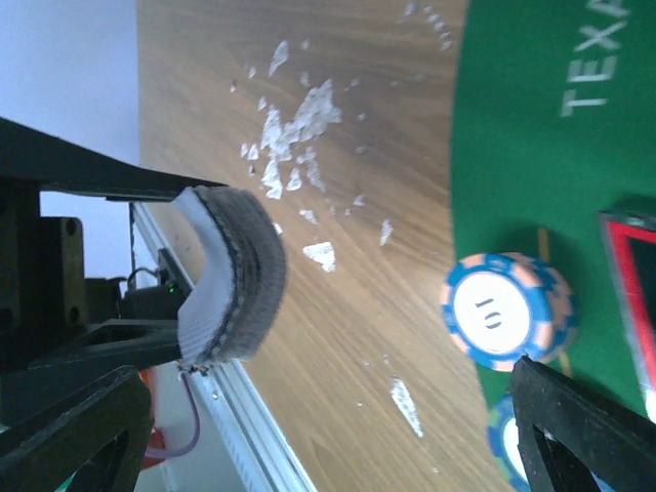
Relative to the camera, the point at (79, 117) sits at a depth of 23.4 inches.
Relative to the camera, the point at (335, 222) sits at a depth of 9.0 inches.
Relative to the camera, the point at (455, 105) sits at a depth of 6.1 inches.
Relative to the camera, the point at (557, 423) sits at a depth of 3.0 inches.
